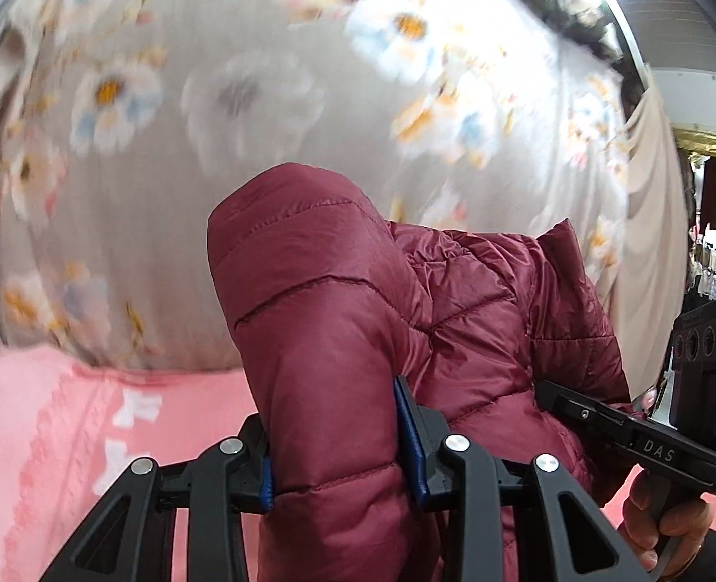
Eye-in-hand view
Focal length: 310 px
measured depth of pixel (204, 96) - 344 millimetres
further back: pixel (189, 394) or pixel (86, 241) - pixel (189, 394)
viewer distance to pixel (349, 484) - 66 millimetres
pixel (129, 281) camera depth - 411 millimetres
pixel (439, 268) distance from viewpoint - 159 millimetres
